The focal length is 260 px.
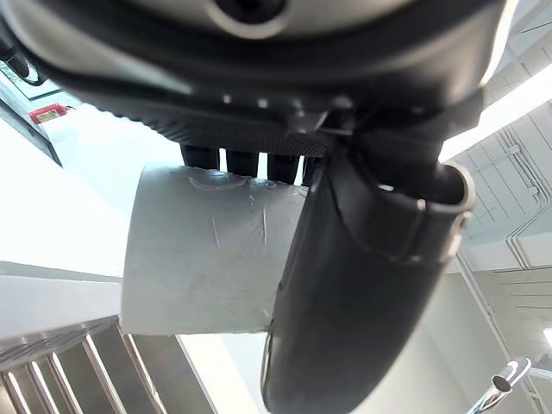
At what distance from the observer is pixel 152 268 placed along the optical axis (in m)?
0.078

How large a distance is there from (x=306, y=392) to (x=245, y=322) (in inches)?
1.06

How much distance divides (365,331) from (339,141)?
0.152 feet

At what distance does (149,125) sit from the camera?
62 mm

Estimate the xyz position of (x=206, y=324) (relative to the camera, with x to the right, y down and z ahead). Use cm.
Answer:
(-2.6, 3.5, 8.5)

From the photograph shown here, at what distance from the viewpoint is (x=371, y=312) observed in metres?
0.063

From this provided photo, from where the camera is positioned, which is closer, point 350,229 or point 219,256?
point 350,229

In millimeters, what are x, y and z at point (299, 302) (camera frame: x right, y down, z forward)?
(3, 22, 67)

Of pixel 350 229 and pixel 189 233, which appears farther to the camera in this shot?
pixel 189 233

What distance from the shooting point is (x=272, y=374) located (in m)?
0.080

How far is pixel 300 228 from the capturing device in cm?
6.9

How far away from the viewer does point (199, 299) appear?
0.267ft

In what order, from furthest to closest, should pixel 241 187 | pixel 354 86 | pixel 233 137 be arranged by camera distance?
pixel 241 187, pixel 233 137, pixel 354 86

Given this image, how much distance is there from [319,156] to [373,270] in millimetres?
35

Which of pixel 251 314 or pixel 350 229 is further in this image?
pixel 251 314

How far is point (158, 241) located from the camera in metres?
0.079

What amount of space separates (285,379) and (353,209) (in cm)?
5.5

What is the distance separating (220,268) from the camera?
0.268ft

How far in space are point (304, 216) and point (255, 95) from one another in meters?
0.031

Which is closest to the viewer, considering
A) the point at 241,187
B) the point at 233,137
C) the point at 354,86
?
the point at 354,86

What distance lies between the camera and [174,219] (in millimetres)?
81

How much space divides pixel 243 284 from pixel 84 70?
6.3cm

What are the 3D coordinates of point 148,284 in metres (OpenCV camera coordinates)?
(-0.041, 0.020, 0.078)
